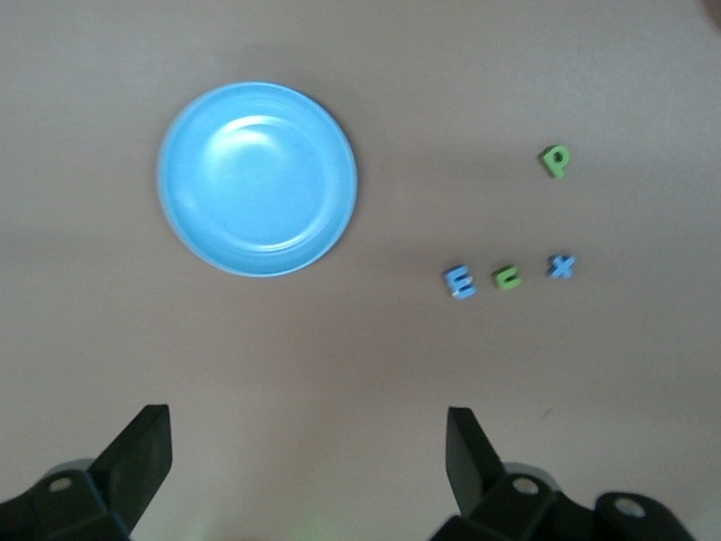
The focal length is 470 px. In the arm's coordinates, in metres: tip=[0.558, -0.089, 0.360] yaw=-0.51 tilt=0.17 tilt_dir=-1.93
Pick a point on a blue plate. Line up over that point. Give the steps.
Blue plate: pixel (259, 183)
Spot straight below the gripper: (319, 230)
Error right in the picture: about -0.063 m
Error up in the picture: about 0.051 m
Picture right, in the arm's axes = (cos(yaw), sin(yaw)) = (cos(-0.51), sin(-0.51)) = (0.873, -0.488)
Picture up, in the arm's axes = (-sin(yaw), cos(yaw)) = (0.488, 0.873)
Move = error right * picture right + error up * picture up = -0.063 * (0.873, -0.488) + 0.051 * (0.488, 0.873) = (-0.030, 0.075) m
Goal = tip + move = (0.558, -0.089) + (-0.030, 0.075) = (0.528, -0.014) m
Distance to move = sqrt((-0.030)^2 + 0.075^2) = 0.081 m
Lined up already (within 0.02 m)? 0.081 >= 0.02, so no
